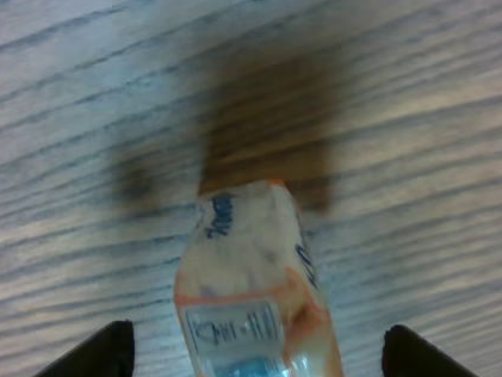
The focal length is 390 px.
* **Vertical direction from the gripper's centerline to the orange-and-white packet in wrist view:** Up.
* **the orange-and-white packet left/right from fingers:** 2 millimetres left.
